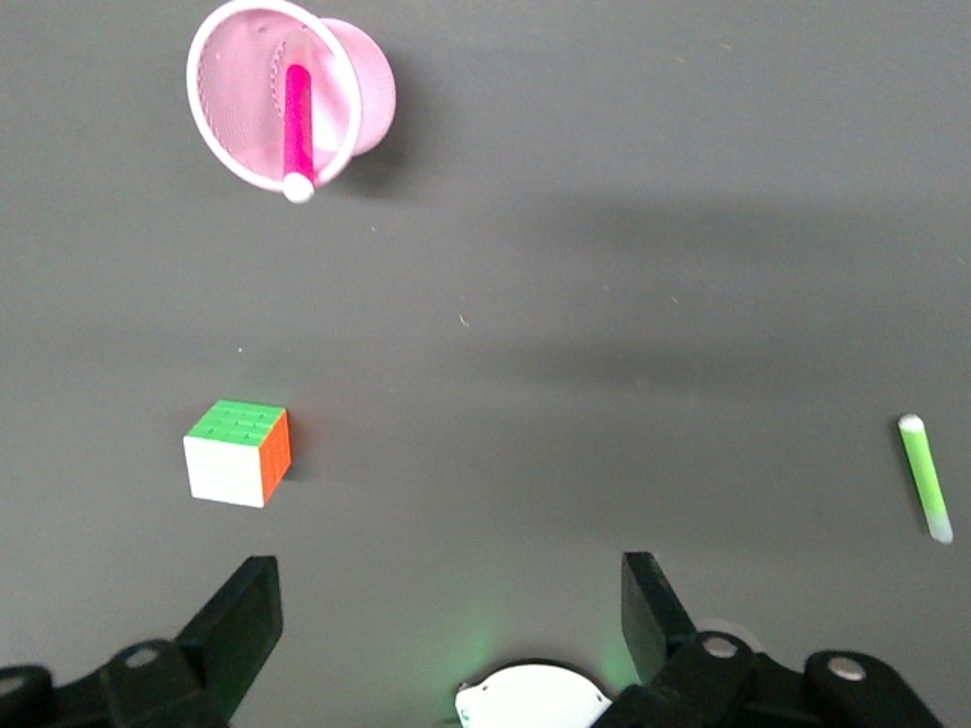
1. Operator question: how far should I jog the arm left/right and up/down to center on the pink cup near (237, 53)? [meters]
left: 0.124 m and up: 0.217 m
2. For the cube near (237, 448), what's the left/right correction for the gripper? [meters]
left: 0.184 m
3. Determine the left-right offset of the pink marker near (298, 102) from the fingertips. [meters]
left: 0.097 m
